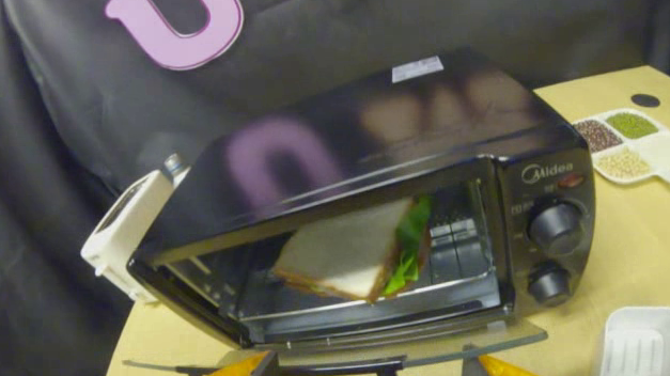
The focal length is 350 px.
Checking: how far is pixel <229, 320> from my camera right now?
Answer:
29.1 centimeters
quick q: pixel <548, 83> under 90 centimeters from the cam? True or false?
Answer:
true
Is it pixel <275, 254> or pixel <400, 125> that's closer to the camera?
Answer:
pixel <400, 125>
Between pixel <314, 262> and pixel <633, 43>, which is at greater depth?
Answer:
pixel <633, 43>
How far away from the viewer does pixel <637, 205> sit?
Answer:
28.2 centimeters
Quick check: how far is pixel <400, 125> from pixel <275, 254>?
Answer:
23.0 centimeters
